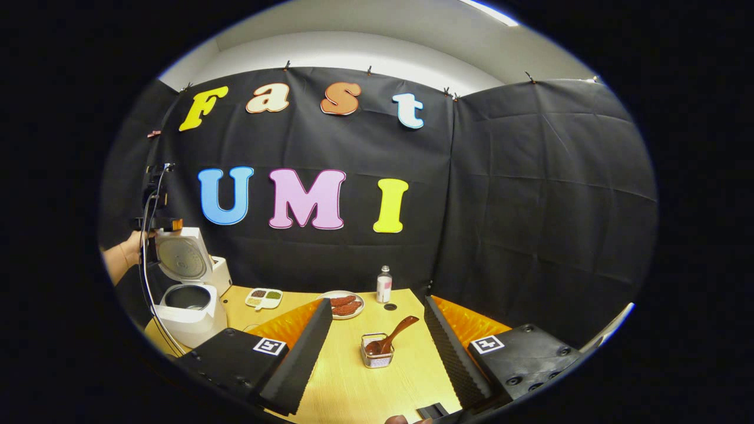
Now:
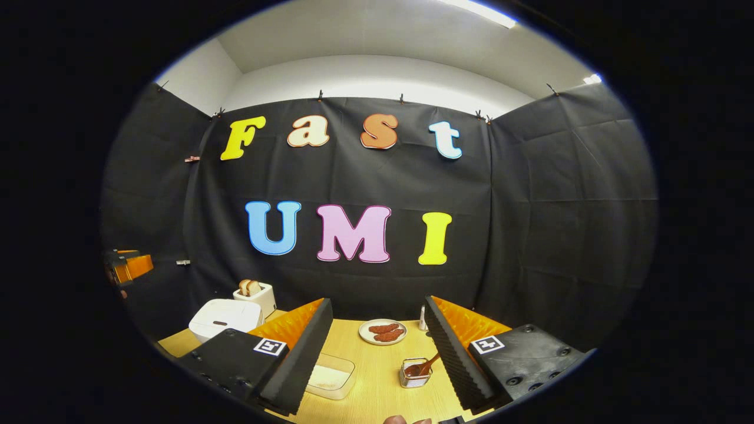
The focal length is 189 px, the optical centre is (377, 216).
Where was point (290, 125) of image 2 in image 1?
[251, 92]
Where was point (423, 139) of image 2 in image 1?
[384, 108]
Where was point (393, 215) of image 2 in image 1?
[348, 180]
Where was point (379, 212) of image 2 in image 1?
[333, 177]
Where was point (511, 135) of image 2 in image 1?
[476, 112]
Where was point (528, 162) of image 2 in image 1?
[492, 139]
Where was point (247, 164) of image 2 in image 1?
[204, 133]
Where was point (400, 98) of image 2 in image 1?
[368, 69]
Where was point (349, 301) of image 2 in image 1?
[301, 271]
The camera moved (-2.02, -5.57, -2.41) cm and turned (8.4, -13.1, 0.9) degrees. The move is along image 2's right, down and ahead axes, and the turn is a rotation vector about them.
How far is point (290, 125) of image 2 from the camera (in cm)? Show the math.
In image 1: (251, 92)
Lens distortion: too large to triangulate
Estimated depth ~ 90.7 cm
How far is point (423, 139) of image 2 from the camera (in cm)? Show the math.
In image 1: (384, 108)
Lens distortion: too large to triangulate
Estimated depth ~ 103.9 cm
